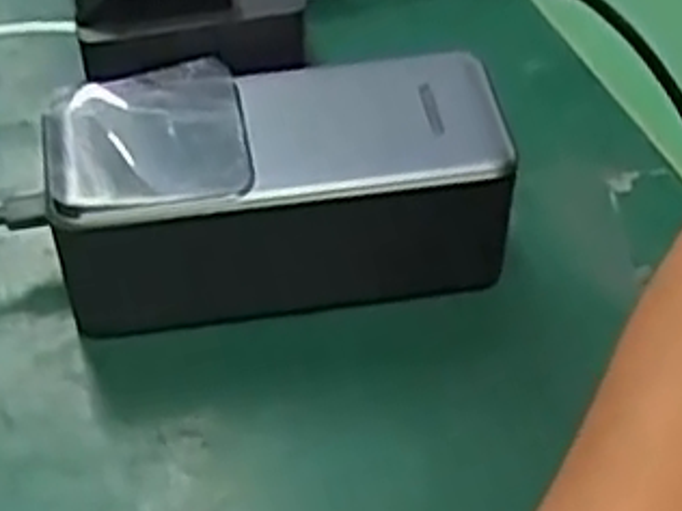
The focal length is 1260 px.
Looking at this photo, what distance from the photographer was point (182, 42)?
16.44 inches

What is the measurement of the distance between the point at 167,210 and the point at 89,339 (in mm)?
52

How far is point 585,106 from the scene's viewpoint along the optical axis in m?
0.447

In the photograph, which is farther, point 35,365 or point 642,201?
point 642,201

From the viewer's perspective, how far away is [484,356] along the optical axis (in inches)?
14.65

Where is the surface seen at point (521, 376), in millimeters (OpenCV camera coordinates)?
(53, 35, 366)

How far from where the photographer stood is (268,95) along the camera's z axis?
365 mm

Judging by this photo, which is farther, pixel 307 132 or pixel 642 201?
pixel 642 201

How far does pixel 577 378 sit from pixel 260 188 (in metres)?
0.109

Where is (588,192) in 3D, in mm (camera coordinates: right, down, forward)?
(80, -20, 410)

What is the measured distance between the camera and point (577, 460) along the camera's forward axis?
0.285 m

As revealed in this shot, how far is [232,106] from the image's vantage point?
0.360 meters

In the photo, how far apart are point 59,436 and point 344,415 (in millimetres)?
80

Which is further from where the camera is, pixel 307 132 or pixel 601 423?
pixel 307 132

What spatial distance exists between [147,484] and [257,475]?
0.098 ft

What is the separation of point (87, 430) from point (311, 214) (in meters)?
0.086

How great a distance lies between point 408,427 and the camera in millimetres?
356

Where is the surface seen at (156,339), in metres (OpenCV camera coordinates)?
(-0.055, 0.025, 0.370)

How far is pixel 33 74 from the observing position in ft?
1.426

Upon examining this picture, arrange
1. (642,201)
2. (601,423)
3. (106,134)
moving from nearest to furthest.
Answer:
1. (601,423)
2. (106,134)
3. (642,201)

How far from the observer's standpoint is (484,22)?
0.475 m

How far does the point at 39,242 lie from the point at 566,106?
189mm

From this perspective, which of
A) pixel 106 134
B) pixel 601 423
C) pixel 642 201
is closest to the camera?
pixel 601 423
